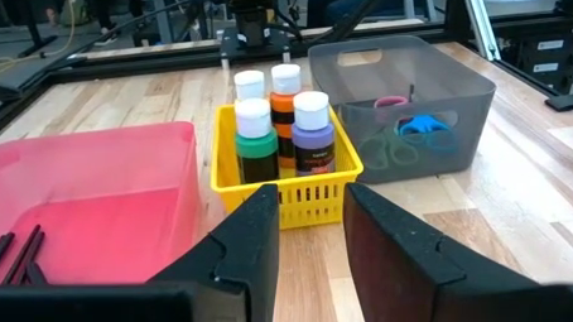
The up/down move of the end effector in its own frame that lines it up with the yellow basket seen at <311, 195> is 97 mm down.
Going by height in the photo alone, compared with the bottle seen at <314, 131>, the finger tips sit lower.
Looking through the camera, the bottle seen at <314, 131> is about 315 mm away.
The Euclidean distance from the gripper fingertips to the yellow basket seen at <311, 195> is 205 mm.
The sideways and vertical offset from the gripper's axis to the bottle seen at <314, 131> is 17 mm right and 52 mm down.
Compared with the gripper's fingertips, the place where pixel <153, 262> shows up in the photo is lower.
